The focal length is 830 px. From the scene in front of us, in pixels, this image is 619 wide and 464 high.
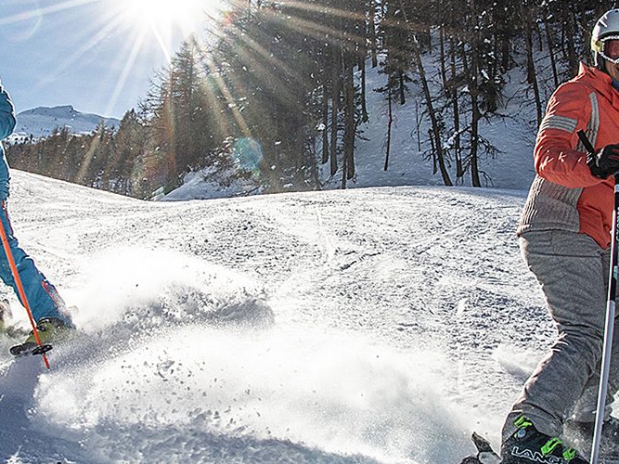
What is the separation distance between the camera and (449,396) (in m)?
3.68

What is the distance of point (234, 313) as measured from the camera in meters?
5.07

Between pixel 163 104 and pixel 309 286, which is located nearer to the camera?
pixel 309 286

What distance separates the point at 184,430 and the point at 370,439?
2.36 ft

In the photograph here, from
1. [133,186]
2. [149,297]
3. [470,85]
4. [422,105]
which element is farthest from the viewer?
[133,186]

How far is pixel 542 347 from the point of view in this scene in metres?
4.47

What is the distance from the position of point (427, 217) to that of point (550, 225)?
20.5ft

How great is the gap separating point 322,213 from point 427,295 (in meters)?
5.07

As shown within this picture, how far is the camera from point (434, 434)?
3.21 meters

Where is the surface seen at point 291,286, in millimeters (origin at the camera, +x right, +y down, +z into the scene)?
(-132, 402, 6118)

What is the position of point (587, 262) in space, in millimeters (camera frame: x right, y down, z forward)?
(1013, 111, 3050)

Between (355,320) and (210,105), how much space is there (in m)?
46.7

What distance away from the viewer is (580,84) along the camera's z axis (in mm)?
3069

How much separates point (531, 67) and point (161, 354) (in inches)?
1263

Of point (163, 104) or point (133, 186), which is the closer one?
point (163, 104)

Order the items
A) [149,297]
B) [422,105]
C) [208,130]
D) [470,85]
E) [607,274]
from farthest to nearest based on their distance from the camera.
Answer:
[208,130], [422,105], [470,85], [149,297], [607,274]

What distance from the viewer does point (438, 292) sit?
18.5 feet

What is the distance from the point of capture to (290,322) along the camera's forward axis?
4976 mm

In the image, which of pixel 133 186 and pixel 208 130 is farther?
pixel 133 186

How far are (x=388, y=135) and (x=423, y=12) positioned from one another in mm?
6994

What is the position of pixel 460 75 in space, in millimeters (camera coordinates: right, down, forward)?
(5399, -5588, 29850)

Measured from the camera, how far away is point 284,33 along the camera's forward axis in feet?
133

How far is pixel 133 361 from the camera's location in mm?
4002
